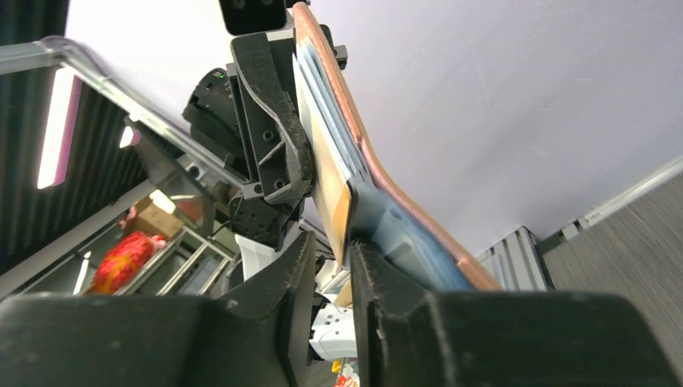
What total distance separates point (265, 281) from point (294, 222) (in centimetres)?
28.7

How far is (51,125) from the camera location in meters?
2.596

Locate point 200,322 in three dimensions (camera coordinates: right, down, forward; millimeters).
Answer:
(-14, 12, 34)

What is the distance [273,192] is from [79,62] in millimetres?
708

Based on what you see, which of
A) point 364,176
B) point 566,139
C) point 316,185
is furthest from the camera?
point 566,139

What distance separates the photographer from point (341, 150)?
116 mm

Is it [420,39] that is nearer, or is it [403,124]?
[420,39]

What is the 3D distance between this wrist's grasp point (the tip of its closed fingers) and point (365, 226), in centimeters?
2.9

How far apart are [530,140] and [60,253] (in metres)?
4.495

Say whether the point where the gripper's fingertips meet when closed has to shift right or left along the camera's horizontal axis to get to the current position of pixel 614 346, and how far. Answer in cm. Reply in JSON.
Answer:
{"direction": "right", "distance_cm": 2.8}

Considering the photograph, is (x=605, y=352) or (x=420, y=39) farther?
(x=420, y=39)

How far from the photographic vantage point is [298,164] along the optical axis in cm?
15.0

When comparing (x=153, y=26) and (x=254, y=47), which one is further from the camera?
(x=153, y=26)

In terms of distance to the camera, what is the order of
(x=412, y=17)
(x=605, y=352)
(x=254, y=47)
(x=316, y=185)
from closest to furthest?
(x=605, y=352) < (x=316, y=185) < (x=254, y=47) < (x=412, y=17)

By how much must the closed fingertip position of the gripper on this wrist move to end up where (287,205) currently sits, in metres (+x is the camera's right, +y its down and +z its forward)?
(-0.046, -0.010, 0.190)

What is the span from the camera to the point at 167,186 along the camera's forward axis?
0.730 metres

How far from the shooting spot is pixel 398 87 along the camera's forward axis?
0.577m

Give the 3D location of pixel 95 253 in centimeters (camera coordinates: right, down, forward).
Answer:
(-265.4, 61.0, 378.6)

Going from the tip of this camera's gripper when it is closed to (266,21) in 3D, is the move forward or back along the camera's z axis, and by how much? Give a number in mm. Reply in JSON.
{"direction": "forward", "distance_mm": 81}

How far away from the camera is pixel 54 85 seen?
7.950ft

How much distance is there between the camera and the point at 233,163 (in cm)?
31.9

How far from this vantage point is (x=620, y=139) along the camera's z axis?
1.755 feet

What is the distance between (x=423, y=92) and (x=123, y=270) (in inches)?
147.68

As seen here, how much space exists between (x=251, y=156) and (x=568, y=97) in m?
0.520

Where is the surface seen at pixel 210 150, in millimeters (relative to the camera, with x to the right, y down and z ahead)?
(-120, -45, 328)

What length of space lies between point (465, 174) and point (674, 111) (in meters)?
0.299

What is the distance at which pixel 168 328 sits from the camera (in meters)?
0.033
